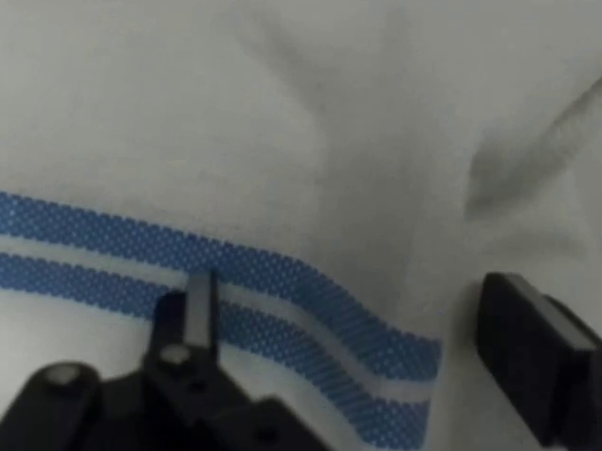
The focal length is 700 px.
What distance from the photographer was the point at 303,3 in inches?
6.41

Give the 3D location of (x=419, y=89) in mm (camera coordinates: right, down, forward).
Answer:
(26, -30, 157)

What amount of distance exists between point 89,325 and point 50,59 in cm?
6.3

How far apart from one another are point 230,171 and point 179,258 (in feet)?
0.076

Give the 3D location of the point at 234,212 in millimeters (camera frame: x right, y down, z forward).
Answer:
(-16, -3, 159)

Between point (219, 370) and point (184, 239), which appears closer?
point (219, 370)

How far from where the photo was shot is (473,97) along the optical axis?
6.13 inches

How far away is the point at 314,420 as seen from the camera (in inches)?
6.37

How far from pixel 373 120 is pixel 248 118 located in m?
0.028

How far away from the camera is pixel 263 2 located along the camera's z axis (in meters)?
0.163

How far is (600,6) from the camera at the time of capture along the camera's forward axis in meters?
0.168

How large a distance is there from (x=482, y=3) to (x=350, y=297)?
0.073 meters

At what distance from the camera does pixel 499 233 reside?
16.6 centimetres

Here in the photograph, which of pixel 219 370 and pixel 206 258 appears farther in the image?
pixel 206 258

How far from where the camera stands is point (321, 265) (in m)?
0.162

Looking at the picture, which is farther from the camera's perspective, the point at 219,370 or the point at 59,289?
the point at 59,289

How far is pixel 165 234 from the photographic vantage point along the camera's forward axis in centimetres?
15.8

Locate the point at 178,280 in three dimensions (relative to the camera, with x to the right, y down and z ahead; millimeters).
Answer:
(-29, 13, 159)

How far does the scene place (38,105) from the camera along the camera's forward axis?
6.09 inches

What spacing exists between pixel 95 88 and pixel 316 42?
52 mm

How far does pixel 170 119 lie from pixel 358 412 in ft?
0.259
